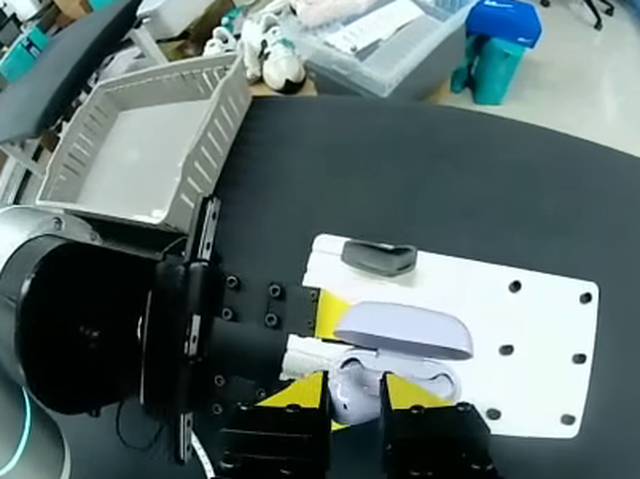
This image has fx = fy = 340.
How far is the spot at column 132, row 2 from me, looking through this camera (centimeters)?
Around 89.0 cm.
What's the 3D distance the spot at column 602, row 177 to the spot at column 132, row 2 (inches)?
Just about 58.0 in.
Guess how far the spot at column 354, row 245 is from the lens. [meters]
That's 0.299 m.
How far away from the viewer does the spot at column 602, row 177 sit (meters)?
It's 0.290 m away.
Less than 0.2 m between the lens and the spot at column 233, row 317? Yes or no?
yes
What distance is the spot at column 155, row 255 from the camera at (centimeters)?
I'd say 39.5 cm.
